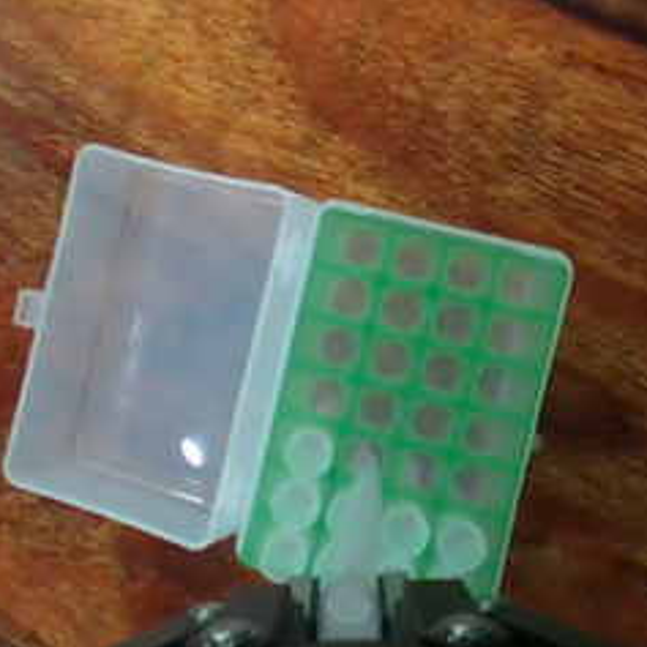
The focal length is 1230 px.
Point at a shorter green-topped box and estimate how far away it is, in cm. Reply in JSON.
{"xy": [285, 337], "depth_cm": 41.0}
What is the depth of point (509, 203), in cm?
53.5
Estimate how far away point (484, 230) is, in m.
0.54
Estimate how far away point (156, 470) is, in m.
0.49
